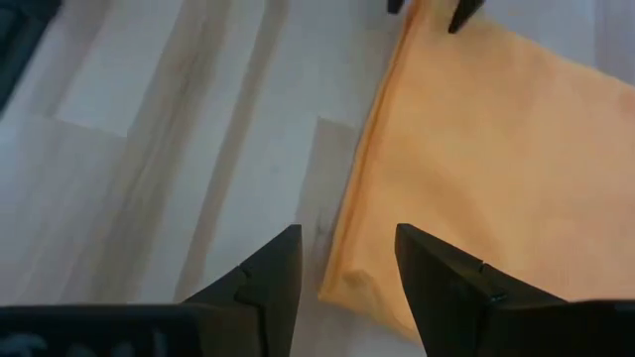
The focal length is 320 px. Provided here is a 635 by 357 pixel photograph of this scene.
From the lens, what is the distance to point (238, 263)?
0.485ft

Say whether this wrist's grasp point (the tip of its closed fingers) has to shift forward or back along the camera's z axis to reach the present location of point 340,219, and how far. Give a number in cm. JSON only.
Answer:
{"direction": "forward", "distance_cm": 5.2}

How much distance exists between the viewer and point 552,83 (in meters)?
0.208

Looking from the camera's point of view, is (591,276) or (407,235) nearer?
(407,235)

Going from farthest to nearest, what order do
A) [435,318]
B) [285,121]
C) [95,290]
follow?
[285,121] > [95,290] > [435,318]

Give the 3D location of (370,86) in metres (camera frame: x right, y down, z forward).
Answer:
(0.029, -0.053, 0.184)

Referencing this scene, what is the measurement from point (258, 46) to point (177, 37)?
0.043 m

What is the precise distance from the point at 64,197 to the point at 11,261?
0.031 m

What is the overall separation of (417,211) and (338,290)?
0.187 feet

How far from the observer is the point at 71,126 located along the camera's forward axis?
150 mm

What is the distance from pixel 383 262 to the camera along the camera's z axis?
0.157 m

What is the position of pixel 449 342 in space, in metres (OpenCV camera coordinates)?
(0.030, 0.037, 0.073)

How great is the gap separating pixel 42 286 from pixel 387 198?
0.518ft

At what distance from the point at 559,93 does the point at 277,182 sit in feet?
0.629

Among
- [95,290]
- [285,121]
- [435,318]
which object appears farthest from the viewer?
[285,121]

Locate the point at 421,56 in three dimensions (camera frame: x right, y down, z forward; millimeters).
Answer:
(62, -76, 196)

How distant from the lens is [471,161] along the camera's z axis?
0.182m

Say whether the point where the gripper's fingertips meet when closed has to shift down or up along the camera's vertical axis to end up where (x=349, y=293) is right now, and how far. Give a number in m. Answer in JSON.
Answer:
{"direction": "down", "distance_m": 0.035}

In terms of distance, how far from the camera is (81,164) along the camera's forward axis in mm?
147

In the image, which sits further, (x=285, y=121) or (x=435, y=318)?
(x=285, y=121)

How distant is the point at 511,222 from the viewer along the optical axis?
6.95 inches

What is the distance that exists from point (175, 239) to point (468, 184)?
0.153 metres

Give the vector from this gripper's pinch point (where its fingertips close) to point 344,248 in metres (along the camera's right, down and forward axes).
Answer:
(0.002, 0.015, 0.048)

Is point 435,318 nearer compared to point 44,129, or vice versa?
point 435,318

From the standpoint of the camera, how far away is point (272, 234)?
0.505 feet

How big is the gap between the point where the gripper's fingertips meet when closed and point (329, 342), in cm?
6.7

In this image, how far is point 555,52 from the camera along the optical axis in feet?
0.712
